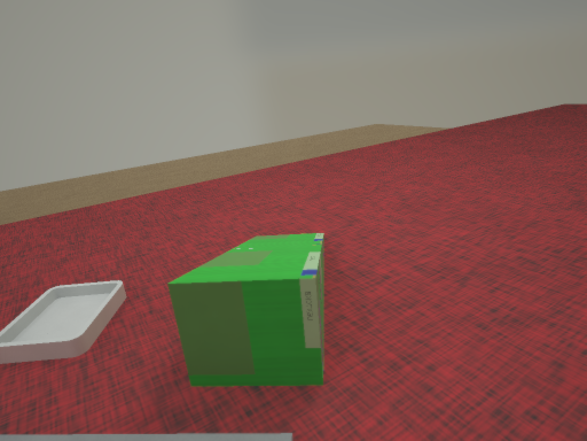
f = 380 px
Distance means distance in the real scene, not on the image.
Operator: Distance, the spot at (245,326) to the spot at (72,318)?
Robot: About 14.5 centimetres.
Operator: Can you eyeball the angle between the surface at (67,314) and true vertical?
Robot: About 90°.
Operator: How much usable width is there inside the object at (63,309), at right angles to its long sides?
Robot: About 4.7 centimetres.
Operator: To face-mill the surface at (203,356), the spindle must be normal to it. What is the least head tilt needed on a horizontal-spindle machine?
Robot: About 0°.
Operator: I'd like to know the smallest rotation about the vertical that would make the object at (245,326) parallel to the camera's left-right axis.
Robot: About 86°.
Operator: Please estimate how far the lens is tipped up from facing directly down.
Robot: About 70°.
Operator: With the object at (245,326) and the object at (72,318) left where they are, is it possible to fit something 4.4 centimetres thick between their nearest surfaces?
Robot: Yes.
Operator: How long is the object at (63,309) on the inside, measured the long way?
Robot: About 6.1 centimetres.
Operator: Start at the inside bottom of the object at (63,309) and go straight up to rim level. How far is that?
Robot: About 0.8 centimetres.
